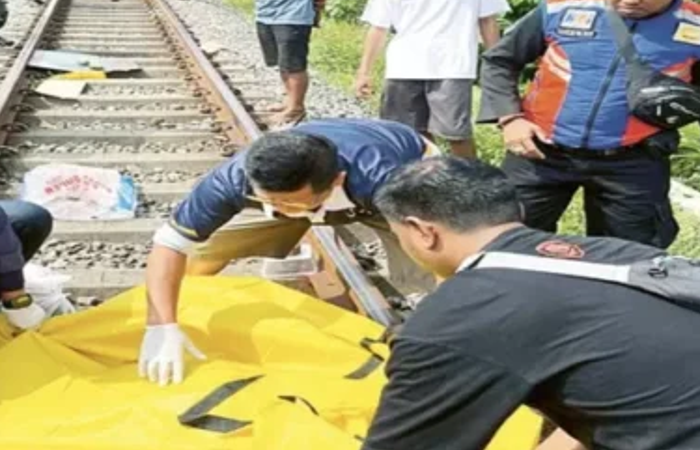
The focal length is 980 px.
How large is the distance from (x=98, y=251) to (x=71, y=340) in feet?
4.43

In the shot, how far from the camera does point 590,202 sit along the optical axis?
11.8ft

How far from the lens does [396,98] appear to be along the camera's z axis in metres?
5.70

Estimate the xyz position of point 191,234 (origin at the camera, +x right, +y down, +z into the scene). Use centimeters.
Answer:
(-50, 3, 308)

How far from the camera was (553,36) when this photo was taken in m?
3.48

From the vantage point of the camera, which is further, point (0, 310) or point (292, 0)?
point (292, 0)

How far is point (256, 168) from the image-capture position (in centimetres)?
282

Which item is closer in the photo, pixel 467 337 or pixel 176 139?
pixel 467 337

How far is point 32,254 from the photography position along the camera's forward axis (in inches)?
149

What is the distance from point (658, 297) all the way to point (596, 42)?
1791mm

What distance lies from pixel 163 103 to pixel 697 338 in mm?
6172

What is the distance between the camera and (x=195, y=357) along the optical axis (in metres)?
2.97

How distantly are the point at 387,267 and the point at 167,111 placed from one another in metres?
3.43

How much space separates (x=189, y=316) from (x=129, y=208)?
5.86ft

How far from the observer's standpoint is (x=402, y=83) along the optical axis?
18.6 ft

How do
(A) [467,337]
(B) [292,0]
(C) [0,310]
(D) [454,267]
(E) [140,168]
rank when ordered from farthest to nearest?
(B) [292,0] > (E) [140,168] > (C) [0,310] > (D) [454,267] > (A) [467,337]

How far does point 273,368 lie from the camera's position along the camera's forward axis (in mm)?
2956

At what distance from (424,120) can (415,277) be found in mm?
1922

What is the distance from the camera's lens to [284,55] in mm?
7371

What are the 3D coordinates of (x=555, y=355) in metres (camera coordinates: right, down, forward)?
(0.36, 0.23, 1.72)

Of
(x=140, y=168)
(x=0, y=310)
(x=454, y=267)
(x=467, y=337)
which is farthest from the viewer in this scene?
(x=140, y=168)

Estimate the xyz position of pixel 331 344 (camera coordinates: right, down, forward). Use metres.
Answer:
(-0.06, 0.37, 2.99)

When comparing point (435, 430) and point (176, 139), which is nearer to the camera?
point (435, 430)
